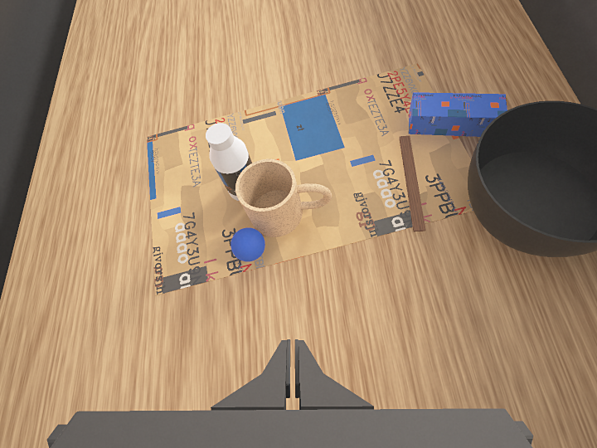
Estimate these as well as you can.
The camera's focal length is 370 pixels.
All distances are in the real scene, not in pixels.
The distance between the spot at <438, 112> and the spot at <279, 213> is 25.8 cm.
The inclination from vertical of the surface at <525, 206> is 90 deg.
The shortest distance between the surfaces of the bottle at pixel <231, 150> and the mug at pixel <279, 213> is 0.6 cm.
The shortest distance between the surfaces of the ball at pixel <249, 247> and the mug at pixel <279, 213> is 0.5 cm.
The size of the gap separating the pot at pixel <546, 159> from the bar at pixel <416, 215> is 5.6 cm.
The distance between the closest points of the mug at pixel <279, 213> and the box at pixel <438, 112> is 16.1 cm.
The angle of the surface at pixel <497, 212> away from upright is 1 deg.
